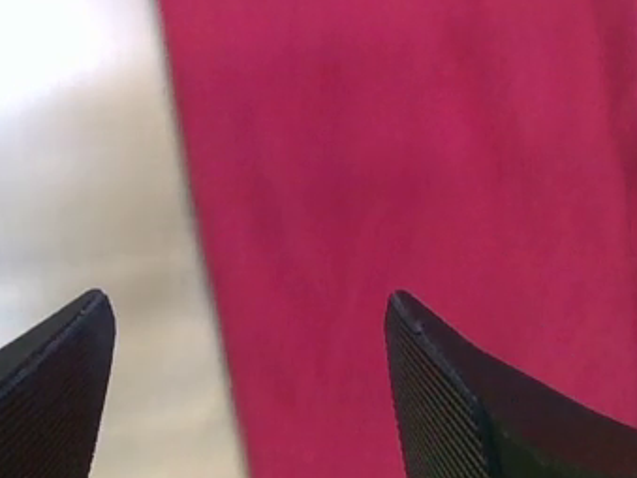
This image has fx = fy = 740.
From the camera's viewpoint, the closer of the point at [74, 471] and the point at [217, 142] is the point at [74, 471].
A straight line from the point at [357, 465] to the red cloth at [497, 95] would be 14.2 centimetres long.
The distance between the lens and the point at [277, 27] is 23.3 centimetres.
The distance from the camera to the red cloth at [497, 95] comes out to 25.6 centimetres.
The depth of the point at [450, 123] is 25.4 centimetres.
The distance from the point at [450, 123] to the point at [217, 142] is 8.0 centimetres.
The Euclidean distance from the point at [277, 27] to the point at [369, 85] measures 3.6 centimetres.
